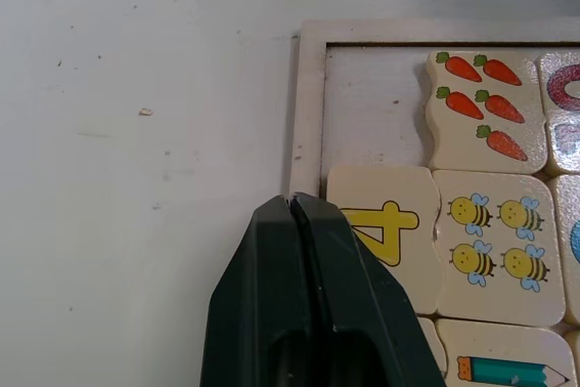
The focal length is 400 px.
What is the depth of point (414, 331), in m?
0.060
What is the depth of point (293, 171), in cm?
11.0
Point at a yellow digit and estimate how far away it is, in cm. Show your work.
Location: (394, 219)
Opposite edges: (344, 209), (399, 238)
Apparent span = √((399 - 344)² + (238 - 209)²) = 62 px
Physical span ≈ 1.5 cm
Distance = focal length · physical span / apparent span = 400 · 1.5 / 62 = 9.7 cm
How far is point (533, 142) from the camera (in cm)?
10.3
